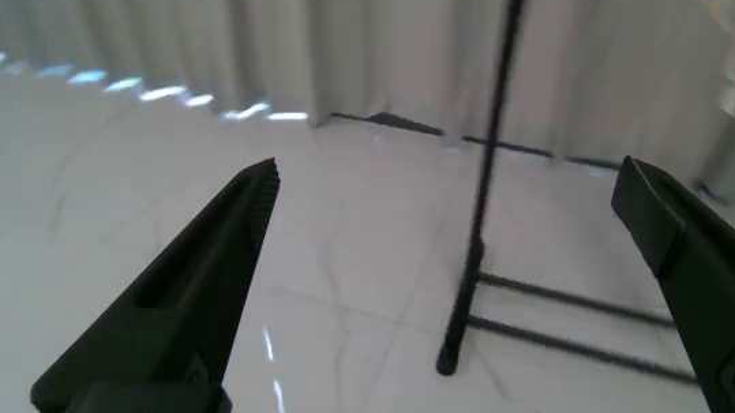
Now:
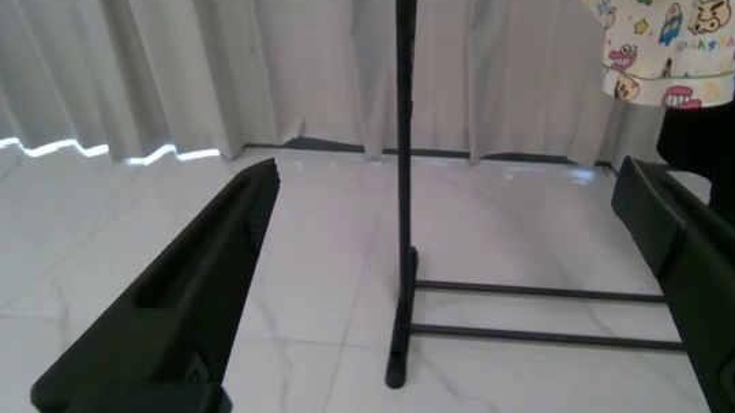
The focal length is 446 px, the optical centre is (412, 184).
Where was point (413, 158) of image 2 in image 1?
[496, 150]
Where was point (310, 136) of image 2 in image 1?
[394, 114]
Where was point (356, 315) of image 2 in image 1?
[416, 296]
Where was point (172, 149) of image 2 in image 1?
[266, 107]
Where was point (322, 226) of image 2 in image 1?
[394, 204]
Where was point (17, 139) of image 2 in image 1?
[140, 79]
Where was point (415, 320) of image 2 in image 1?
[473, 312]
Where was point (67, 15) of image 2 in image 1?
out of view
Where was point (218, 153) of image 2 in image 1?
[306, 117]
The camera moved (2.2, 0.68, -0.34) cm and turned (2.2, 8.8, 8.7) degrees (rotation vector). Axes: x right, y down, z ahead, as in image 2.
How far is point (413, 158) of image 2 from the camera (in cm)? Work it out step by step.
Same point in image 1: (496, 150)
Lens distortion: small
Corrected for the turn = (496, 150) rotated by (-2.2, -8.8, -8.7) degrees = (422, 161)
Shift in x = 422 - 413 = 9 px, too small to triangulate
Depth by eye: about 164.6 cm
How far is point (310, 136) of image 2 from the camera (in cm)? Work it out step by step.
Same point in image 1: (394, 114)
Lens distortion: small
Corrected for the turn = (394, 114) rotated by (-2.2, -8.8, -8.7) degrees = (316, 139)
Shift in x = 316 - 310 = 6 px, too small to triangulate
Depth by eye: about 171.0 cm
